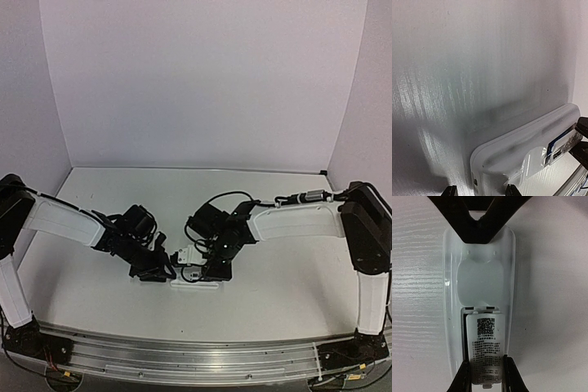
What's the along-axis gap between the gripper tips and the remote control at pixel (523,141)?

2.1 centimetres

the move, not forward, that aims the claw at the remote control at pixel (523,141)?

right 2.8 centimetres / up 2.6 centimetres

